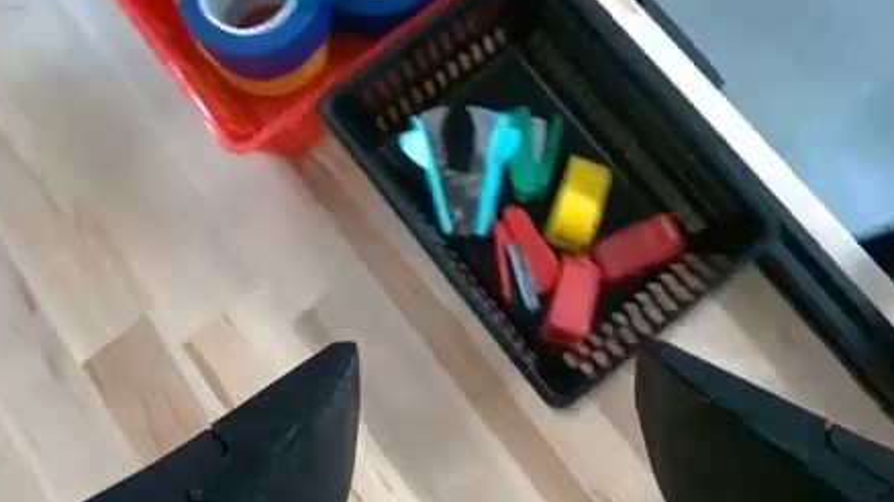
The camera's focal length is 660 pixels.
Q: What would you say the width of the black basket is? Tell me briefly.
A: Just about 0.15 meters.
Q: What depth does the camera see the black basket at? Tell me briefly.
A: 0.31 meters or so.
